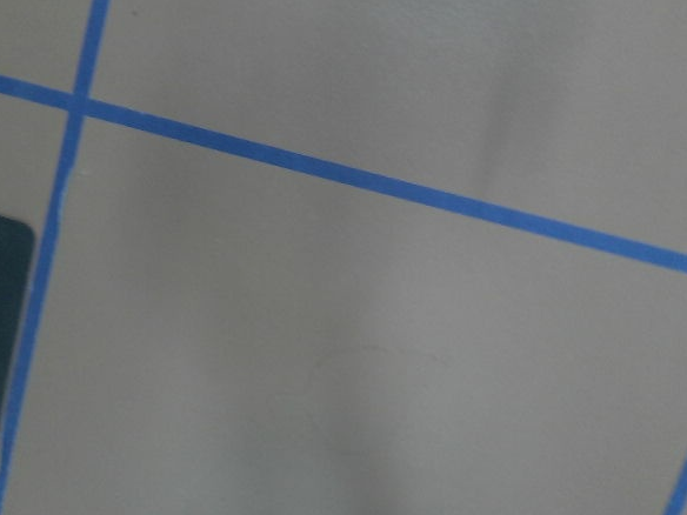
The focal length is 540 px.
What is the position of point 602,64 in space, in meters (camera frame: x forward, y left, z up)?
(0.290, -0.137, 0.103)

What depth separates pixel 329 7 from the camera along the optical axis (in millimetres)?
292

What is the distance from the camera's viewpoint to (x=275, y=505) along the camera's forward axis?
1.093 ft

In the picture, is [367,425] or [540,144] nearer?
[540,144]

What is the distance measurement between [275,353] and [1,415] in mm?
179

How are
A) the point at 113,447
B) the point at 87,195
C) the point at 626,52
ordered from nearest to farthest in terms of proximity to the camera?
the point at 626,52
the point at 87,195
the point at 113,447

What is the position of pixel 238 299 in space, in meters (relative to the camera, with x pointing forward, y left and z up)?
(0.316, 0.062, -0.024)

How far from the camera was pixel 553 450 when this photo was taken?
1.053ft

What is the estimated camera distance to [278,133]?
0.303 metres

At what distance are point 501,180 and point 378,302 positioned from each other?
9.7cm

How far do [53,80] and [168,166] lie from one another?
0.265ft

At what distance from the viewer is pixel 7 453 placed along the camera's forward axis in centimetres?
33.6

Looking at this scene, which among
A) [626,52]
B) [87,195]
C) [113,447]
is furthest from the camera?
[113,447]

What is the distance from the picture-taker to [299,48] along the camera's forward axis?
0.296 metres

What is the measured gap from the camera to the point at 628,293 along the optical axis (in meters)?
0.306

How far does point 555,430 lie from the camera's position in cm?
31.9

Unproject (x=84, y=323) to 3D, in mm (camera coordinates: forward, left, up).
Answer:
(322, 156, -40)

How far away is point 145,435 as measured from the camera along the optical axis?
330 millimetres

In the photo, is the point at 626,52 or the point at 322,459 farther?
the point at 322,459

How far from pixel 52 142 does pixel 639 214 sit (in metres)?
0.332

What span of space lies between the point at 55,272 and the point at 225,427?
0.451 feet

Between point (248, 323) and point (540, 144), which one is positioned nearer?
point (540, 144)

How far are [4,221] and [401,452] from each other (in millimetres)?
273
